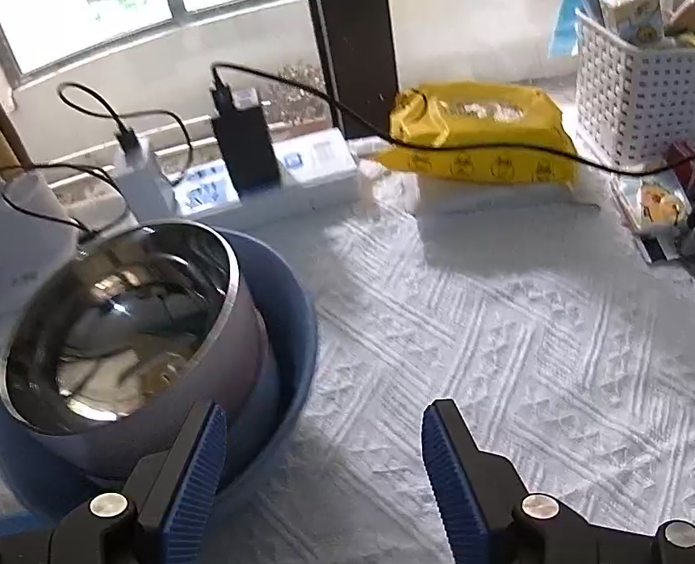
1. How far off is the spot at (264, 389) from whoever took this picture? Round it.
Approx. 20 centimetres.
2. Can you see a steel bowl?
Yes.
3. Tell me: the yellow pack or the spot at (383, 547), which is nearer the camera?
The spot at (383, 547).
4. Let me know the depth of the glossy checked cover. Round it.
Not in the image.
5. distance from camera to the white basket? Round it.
Approx. 29 centimetres.
